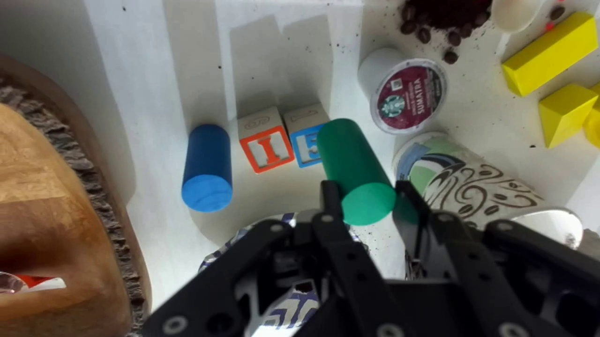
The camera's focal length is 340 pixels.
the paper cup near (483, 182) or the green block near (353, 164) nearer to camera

It looks like the green block is nearer.

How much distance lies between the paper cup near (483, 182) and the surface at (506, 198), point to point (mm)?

Roughly 19 mm in a straight line.

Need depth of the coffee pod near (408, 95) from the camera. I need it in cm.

Maybe 20 cm.

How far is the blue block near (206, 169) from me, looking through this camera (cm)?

Estimated at 20 cm.

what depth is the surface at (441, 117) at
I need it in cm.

The surface at (441, 117) sits about 27 cm away.

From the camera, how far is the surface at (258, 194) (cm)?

Close to 28 cm.

